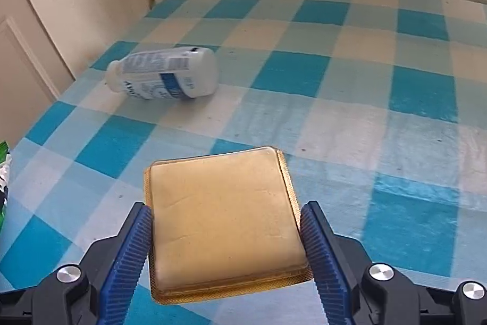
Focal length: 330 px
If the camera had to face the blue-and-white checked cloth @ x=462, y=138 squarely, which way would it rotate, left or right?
Right.
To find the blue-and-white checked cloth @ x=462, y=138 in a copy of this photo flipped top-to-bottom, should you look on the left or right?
Right.
